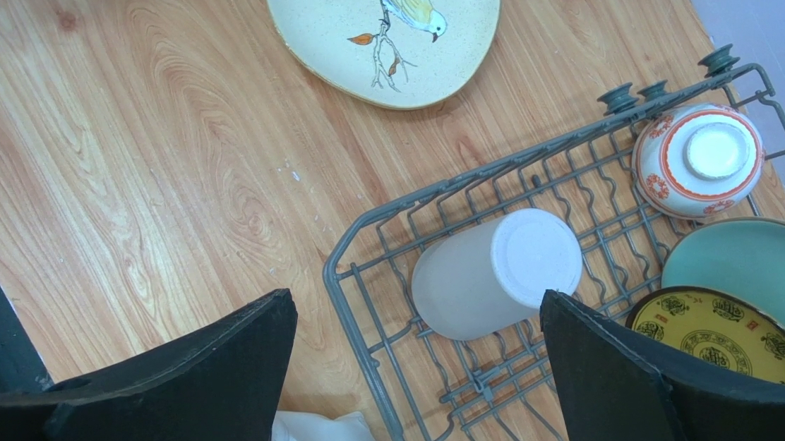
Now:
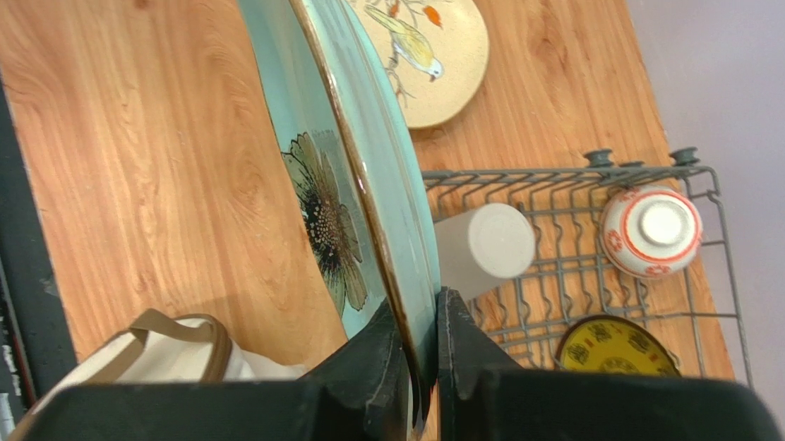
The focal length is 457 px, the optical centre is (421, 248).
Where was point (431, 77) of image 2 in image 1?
[433, 35]
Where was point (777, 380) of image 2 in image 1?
out of view
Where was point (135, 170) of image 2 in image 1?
[111, 227]
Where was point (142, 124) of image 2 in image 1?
[105, 170]
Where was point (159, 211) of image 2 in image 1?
[150, 268]
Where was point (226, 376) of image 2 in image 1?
out of view
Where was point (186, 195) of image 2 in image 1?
[177, 242]
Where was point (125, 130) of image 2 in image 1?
[87, 182]
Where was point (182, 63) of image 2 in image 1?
[135, 86]
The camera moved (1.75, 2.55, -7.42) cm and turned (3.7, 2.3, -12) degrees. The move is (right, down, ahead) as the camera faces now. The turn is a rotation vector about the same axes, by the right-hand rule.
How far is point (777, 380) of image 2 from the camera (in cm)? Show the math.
In image 1: out of view, so can't triangulate
Estimated depth ≈ 55.8 cm
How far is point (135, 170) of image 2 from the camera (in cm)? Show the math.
In image 1: (111, 227)
Lens distortion: small
With the camera's turn undone = (111, 227) rotated by (-3.7, -2.3, 12) degrees = (94, 189)
Shift in x = 94 - 135 = -41 px
Pixels from centre = 94 - 421 = -327 px
Depth = (focal length * move right - pixels from centre * move ahead) / shift = (457 * 1.75 - (-327) * (-7.42)) / (-41) = (799.75 - 2426.34) / (-41) = -1626.59 / (-41) = 39.7 cm
